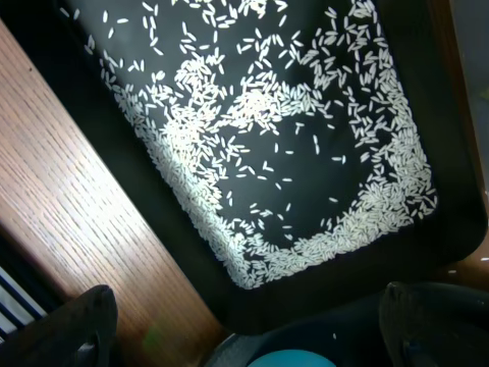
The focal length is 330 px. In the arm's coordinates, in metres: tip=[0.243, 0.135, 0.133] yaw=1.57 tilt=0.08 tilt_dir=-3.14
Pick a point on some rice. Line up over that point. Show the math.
Rice: pixel (267, 112)
Going straight down, the gripper lands at: (249, 158)
Offset right in the image ≈ 0.011 m
Offset up in the image ≈ 0.031 m
Image right, in the arm's axes = (cos(yaw), sin(yaw)) = (cos(1.57), sin(1.57)) = (0.001, 1.000)
Image up, in the arm's axes = (-sin(yaw), cos(yaw)) = (-1.000, 0.001)
Move = offset right * image right + offset up * image up = 0.011 * (0.001, 1.000) + 0.031 * (-1.000, 0.001) = (-0.031, 0.011) m
Goal = tip + move = (0.243, 0.135) + (-0.031, 0.011) = (0.212, 0.146) m
Distance to move = sqrt((-0.031)^2 + 0.011^2) = 0.033 m
Lined up already (within 0.02 m)? 0.033 >= 0.02, so no
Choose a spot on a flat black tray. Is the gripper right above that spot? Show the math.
Flat black tray: pixel (459, 240)
Going straight down, the gripper lands at: (249, 158)
Offset right in the image ≈ 0.137 m
Offset up in the image ≈ -0.046 m
Image right, in the arm's axes = (cos(yaw), sin(yaw)) = (cos(1.57), sin(1.57)) = (0.001, 1.000)
Image up, in the arm's axes = (-sin(yaw), cos(yaw)) = (-1.000, 0.001)
Move = offset right * image right + offset up * image up = 0.137 * (0.001, 1.000) + (-0.046) * (-1.000, 0.001) = (0.046, 0.137) m
Goal = tip + move = (0.243, 0.135) + (0.046, 0.137) = (0.289, 0.272) m
Distance to move = sqrt(0.046^2 + 0.137^2) = 0.145 m
Lined up (within 0.02 m)? 0.145 >= 0.02, so no
